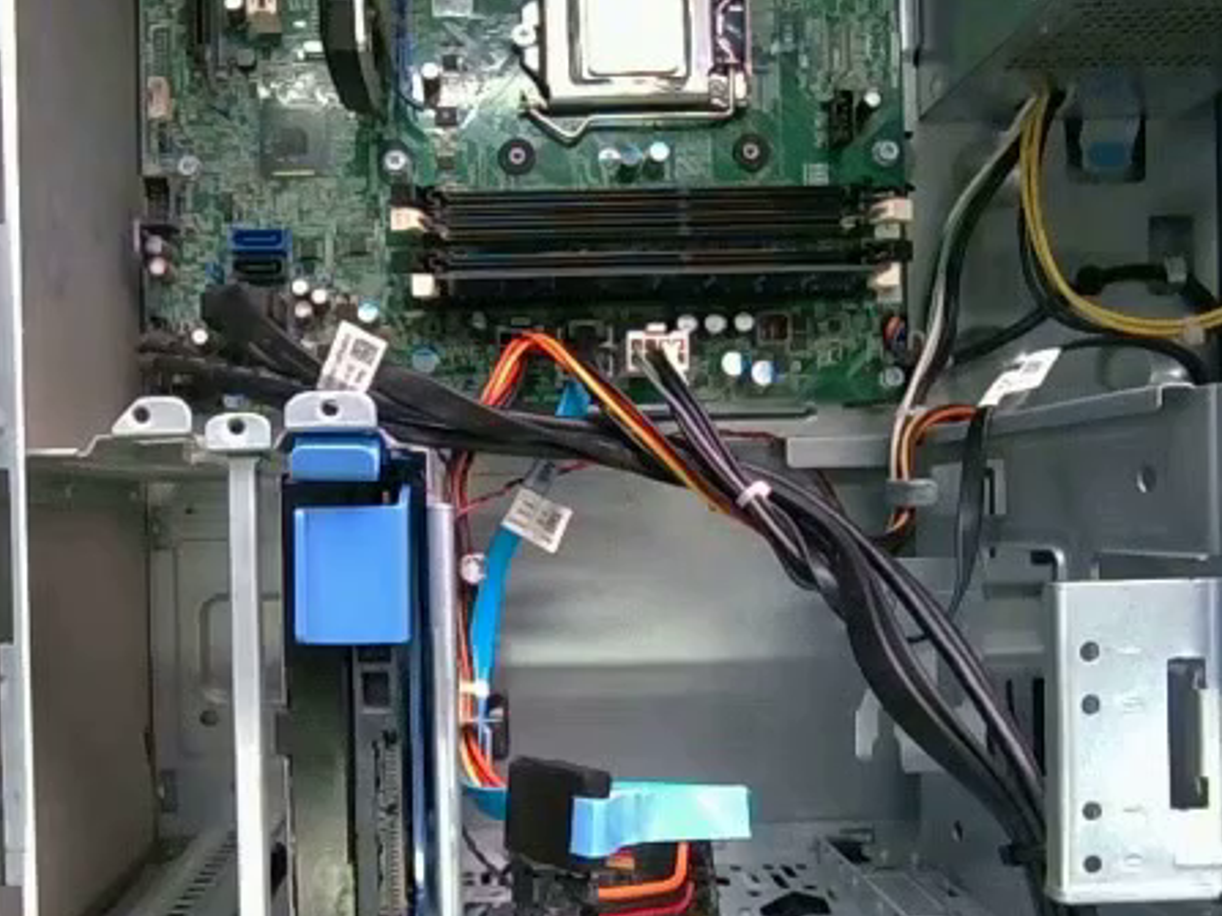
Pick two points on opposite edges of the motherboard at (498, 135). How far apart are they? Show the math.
Real size ≈ 24.3 cm
Endpoints: (143, 135), (903, 135)
Apparent size = 903 − 143 = 760 px
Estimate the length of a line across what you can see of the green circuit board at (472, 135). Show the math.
Real size ≈ 24.3 cm
Endpoints: (143, 135), (903, 135)
Apparent size = 903 − 143 = 760 px
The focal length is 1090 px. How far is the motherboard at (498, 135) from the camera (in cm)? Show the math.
Depth = focal length × real size / apparent size = 1090 × 24.3 / 760 = 34.9 cm
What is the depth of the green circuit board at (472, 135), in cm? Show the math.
Depth = focal length × real size / apparent size = 1090 × 24.3 / 760 = 34.9 cm
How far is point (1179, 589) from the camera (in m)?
0.200
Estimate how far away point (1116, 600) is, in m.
0.200
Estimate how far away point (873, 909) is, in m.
0.298
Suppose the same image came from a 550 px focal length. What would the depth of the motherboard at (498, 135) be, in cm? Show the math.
Depth = focal length × real size / apparent size = 550 × 24.3 / 760 = 17.6 cm
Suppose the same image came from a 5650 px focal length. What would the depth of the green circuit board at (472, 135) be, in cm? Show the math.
Depth = focal length × real size / apparent size = 5650 × 24.3 / 760 = 180.7 cm
